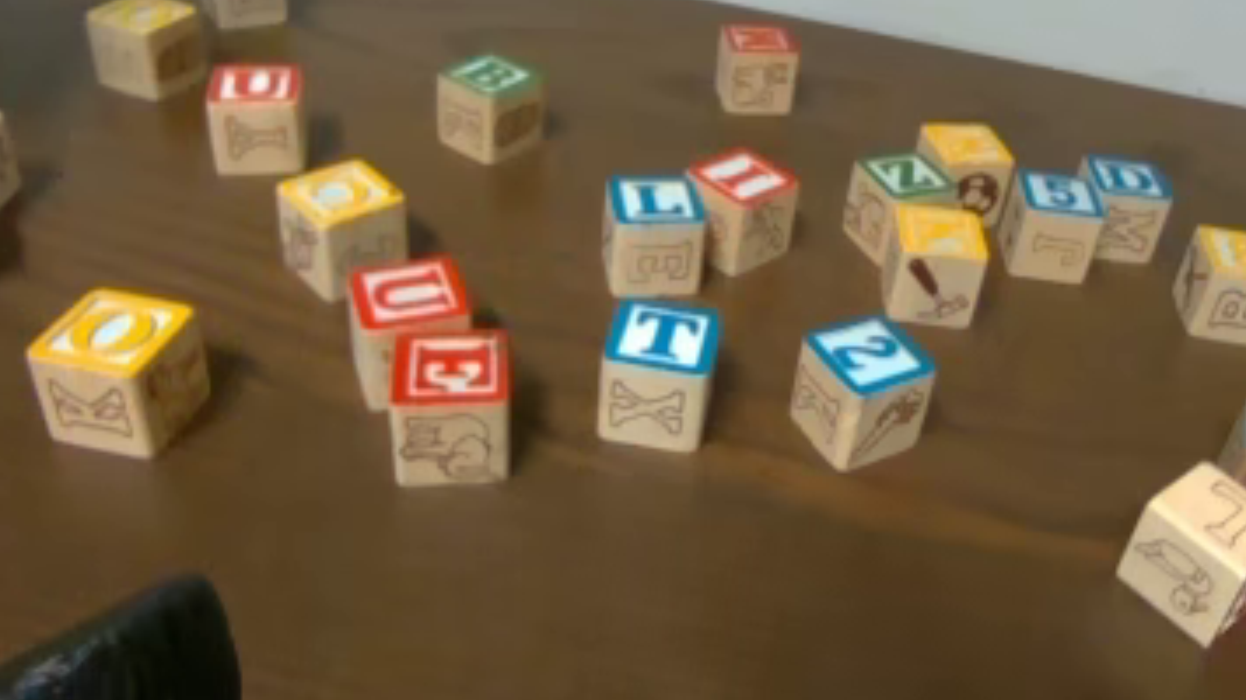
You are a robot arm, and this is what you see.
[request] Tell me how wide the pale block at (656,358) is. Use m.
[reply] 0.03 m.
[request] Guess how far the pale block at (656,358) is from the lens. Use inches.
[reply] 12 in.
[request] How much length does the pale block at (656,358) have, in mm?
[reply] 41 mm.
